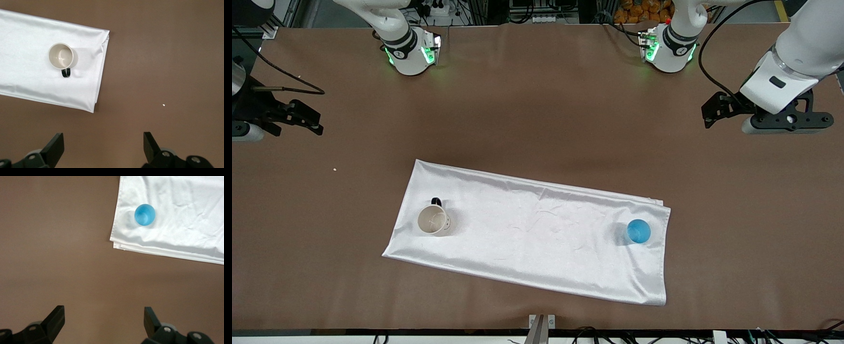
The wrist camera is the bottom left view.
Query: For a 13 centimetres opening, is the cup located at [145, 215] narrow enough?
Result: Yep.
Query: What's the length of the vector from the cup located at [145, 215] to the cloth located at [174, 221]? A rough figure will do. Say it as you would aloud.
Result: Thirteen centimetres.
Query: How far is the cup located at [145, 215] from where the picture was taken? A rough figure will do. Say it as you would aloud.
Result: Fifty-three centimetres.
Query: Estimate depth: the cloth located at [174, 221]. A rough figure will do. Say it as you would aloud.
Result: Fifty-five centimetres.
